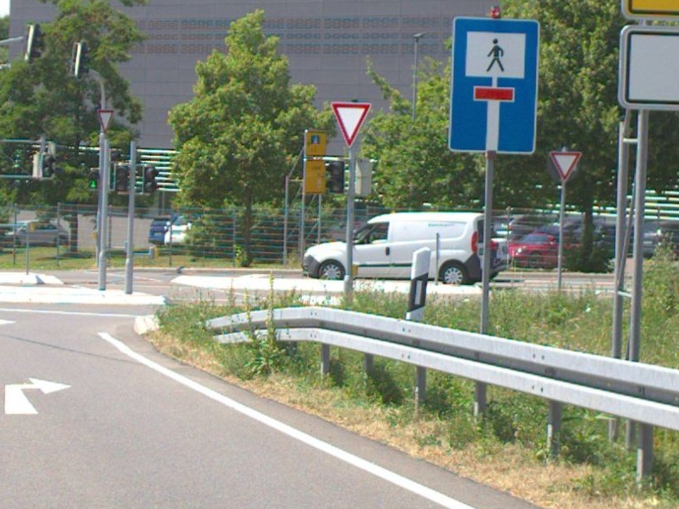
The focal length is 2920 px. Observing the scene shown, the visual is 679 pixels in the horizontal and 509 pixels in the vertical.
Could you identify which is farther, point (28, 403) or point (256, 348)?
point (256, 348)

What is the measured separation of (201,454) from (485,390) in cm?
338

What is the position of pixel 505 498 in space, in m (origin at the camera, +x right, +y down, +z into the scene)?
(0.92, 1.34, 16.24)

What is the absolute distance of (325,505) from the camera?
51.6 feet

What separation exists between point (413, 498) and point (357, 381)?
9509mm

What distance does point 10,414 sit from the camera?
2272cm

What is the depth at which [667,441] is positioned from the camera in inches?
617

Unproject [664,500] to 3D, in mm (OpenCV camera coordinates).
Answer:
(1721, 1300, 15550)

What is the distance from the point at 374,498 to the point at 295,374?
1102cm

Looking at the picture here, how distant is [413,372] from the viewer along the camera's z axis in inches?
927

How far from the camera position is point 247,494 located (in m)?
16.3

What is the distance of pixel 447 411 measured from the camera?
70.9ft

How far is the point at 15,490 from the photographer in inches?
644

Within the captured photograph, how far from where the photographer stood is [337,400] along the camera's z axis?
24.2 meters

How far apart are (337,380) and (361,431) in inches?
172

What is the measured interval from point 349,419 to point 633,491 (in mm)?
6783

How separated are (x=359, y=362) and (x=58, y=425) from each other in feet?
15.8

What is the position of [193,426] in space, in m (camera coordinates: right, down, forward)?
(-1.07, 1.26, 21.42)

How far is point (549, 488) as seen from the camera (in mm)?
16497
